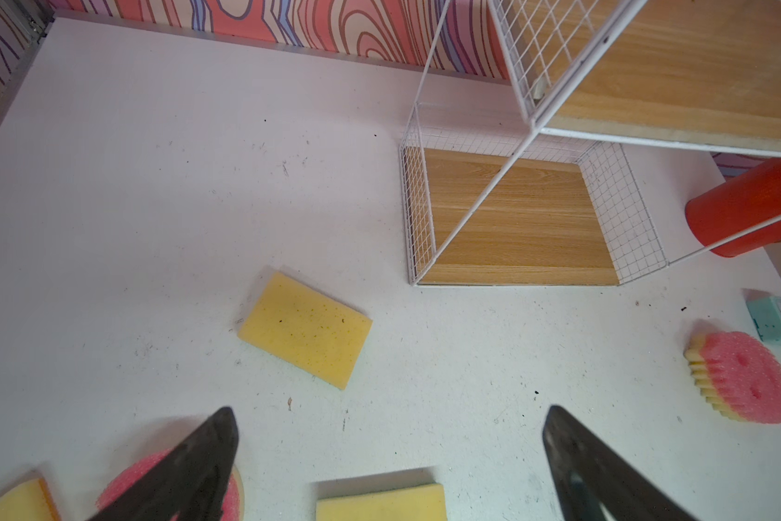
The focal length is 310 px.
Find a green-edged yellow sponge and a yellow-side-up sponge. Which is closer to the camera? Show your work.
Green-edged yellow sponge: at (305, 330), depth ~ 31.0 cm
Yellow-side-up sponge: at (382, 508), depth ~ 26.7 cm
Comparison: 26.7 < 31.0
Answer: yellow-side-up sponge
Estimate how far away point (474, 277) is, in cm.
38.1
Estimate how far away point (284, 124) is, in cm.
43.0
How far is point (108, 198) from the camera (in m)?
0.34
